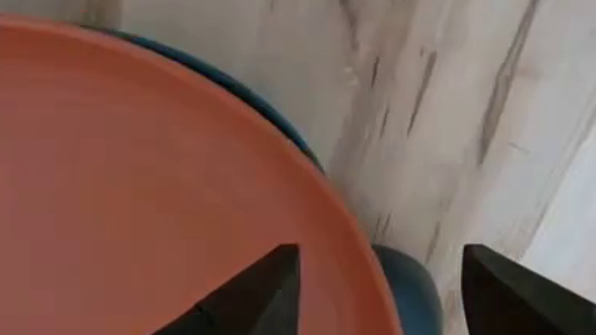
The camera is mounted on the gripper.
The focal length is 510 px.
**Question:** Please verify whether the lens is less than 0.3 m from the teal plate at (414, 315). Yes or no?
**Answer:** yes

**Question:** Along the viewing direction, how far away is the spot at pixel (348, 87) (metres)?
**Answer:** 0.193

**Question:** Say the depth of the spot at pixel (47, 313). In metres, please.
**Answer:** 0.187

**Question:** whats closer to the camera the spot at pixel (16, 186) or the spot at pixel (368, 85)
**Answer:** spot at pixel (16, 186)

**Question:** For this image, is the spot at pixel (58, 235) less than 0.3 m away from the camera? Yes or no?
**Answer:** yes

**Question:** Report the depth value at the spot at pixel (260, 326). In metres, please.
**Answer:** 0.069

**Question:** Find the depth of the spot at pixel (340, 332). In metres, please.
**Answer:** 0.191

